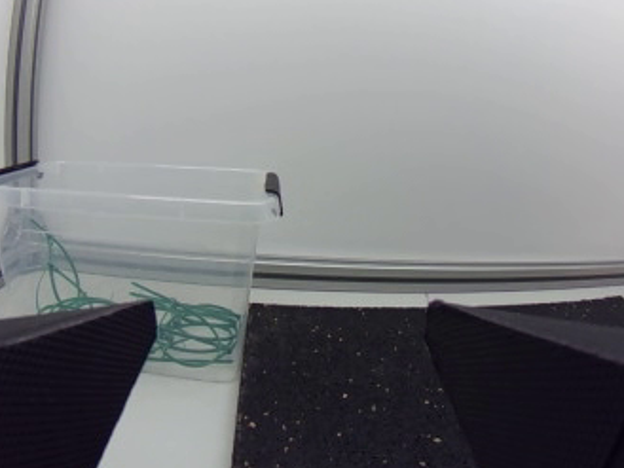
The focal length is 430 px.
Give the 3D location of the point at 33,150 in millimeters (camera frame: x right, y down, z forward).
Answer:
(-430, -122, 555)

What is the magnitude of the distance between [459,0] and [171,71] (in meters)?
0.452

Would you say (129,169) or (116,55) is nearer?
(129,169)

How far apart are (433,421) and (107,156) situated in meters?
0.558

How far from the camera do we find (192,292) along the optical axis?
1.130 feet

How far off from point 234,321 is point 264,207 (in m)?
0.106

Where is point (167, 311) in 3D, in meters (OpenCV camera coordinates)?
(-0.122, 0.068, 0.349)

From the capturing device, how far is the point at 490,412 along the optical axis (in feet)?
0.256

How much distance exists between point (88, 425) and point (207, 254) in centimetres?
26.3

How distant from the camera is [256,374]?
37.8cm

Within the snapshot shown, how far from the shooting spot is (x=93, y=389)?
0.243 feet

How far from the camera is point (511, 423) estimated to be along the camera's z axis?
7.0cm

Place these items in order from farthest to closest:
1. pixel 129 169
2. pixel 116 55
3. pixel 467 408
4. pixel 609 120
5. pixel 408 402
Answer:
pixel 609 120 > pixel 116 55 > pixel 129 169 > pixel 408 402 > pixel 467 408

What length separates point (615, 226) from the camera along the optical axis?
0.703 metres

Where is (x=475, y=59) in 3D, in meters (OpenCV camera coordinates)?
(0.257, -0.265, 0.595)

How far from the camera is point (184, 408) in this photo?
1.094 feet

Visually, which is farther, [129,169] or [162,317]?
[129,169]

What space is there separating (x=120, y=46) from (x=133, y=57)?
29 millimetres

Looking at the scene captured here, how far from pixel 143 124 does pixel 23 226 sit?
1.020 feet

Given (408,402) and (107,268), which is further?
(408,402)

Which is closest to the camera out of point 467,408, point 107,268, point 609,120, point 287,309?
point 467,408

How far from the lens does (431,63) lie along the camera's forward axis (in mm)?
592

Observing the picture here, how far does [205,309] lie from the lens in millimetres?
350
